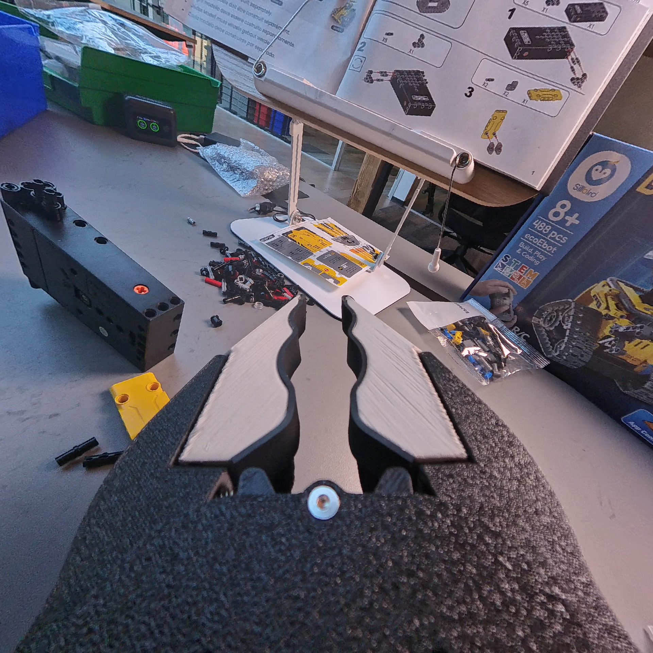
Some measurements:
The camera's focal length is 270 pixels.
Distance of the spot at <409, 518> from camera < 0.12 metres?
Yes

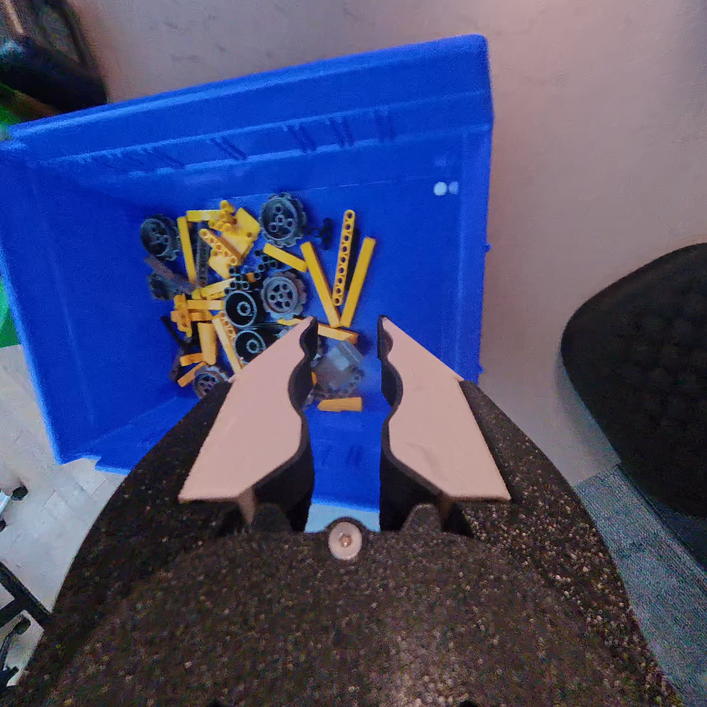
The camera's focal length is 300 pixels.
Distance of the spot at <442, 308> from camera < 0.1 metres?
No

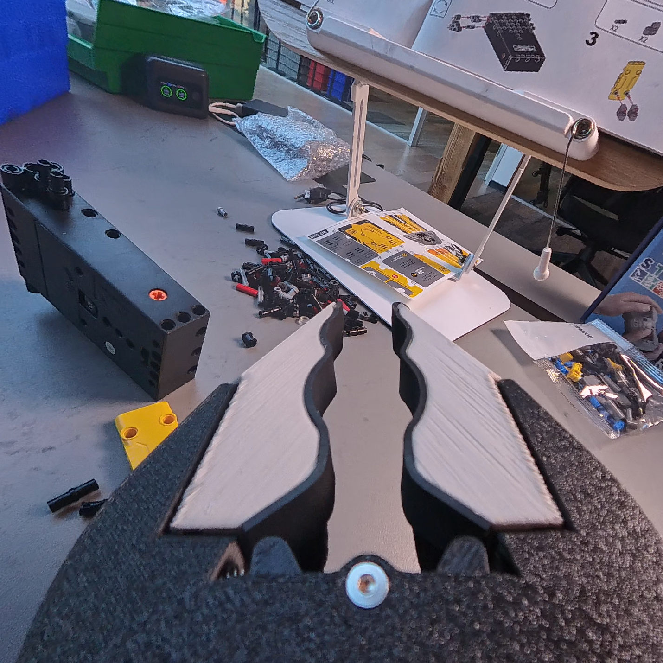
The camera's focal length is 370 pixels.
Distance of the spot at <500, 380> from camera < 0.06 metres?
No

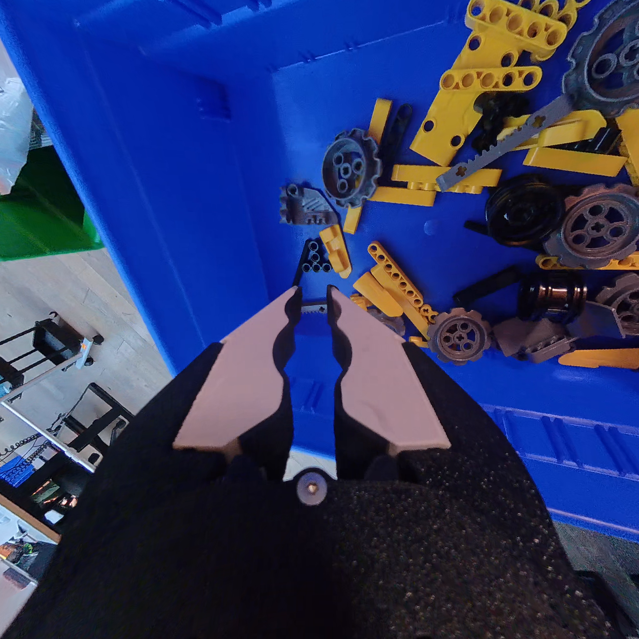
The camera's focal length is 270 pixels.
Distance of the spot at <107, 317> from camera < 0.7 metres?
No

